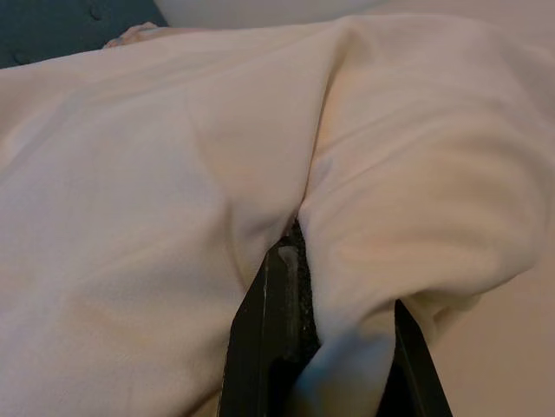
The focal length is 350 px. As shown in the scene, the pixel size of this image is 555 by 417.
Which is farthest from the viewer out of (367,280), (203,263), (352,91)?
(352,91)

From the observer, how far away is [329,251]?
0.070 metres

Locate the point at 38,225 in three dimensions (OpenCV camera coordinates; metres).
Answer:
(-0.066, 0.006, 0.097)

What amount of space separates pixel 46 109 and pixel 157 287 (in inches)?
4.25

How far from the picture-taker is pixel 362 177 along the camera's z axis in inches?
3.50

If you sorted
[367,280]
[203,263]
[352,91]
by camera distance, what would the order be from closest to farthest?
1. [367,280]
2. [203,263]
3. [352,91]

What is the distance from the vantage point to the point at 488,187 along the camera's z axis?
86 mm

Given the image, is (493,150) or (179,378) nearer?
(179,378)

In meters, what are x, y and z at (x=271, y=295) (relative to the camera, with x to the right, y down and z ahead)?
(-0.001, 0.018, 0.069)

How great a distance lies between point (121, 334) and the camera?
73 millimetres

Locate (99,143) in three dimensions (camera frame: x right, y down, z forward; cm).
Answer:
(-5.7, -1.9, 11.2)

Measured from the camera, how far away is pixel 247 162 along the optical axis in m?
0.103

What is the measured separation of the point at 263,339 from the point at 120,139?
8.1 cm

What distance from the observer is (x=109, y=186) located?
0.101 m

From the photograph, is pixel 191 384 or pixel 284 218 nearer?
pixel 191 384

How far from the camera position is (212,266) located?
84mm

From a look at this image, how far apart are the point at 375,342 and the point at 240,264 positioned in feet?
0.125

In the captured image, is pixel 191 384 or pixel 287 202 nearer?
pixel 191 384

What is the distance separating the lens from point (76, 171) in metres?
0.106

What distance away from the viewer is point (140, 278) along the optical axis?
0.079m

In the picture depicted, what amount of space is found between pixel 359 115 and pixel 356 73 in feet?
0.082

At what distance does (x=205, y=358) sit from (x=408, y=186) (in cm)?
5.7
